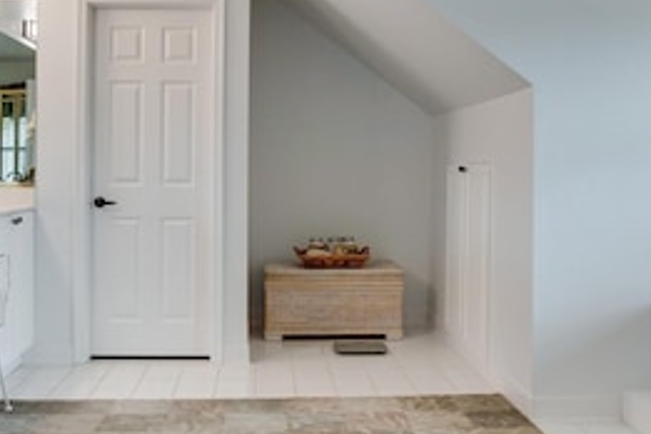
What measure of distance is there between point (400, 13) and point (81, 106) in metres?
1.77

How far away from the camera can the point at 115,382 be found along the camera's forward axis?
4.08m

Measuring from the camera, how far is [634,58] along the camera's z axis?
11.5 ft

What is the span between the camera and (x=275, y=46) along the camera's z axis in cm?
561

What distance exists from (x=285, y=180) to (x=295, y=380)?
185 centimetres

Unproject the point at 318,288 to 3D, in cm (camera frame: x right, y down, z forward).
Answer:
(-5, 43, 512)

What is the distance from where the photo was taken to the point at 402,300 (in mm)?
5461

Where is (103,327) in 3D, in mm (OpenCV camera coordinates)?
(-1215, 604, 4553)

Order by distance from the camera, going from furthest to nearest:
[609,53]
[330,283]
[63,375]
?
[330,283] → [63,375] → [609,53]

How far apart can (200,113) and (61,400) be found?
1.66 meters

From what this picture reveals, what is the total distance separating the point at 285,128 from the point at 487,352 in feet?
7.21

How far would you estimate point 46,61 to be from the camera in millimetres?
4346

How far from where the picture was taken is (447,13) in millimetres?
3471

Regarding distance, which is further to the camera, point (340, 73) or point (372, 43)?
point (340, 73)

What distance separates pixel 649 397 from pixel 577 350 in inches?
13.3

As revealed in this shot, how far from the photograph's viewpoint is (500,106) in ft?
13.0

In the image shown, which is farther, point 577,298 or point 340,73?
point 340,73

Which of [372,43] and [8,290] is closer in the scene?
[8,290]

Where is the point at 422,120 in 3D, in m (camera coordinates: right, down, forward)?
(0.67, -0.67, 5.72)

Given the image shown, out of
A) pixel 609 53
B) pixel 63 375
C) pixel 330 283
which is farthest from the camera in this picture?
pixel 330 283

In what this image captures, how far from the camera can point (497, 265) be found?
4028 millimetres

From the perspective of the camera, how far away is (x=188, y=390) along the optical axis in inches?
156

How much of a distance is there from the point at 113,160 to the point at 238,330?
1151mm
